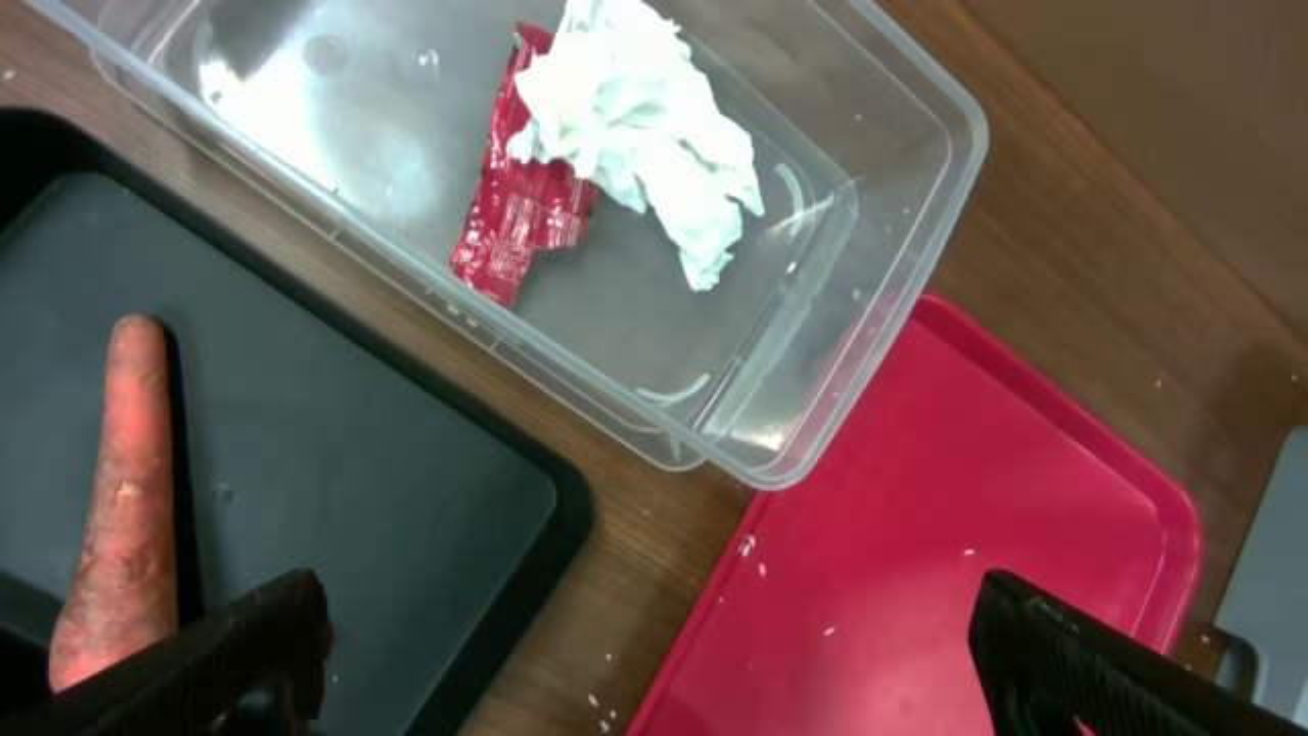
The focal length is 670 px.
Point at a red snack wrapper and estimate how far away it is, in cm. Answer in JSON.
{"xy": [534, 201], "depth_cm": 29.8}
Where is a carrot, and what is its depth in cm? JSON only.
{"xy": [119, 606], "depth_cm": 24.0}
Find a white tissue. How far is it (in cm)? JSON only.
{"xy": [616, 90], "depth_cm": 29.0}
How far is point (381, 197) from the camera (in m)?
0.298
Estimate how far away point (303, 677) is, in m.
0.089
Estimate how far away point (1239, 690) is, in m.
0.433
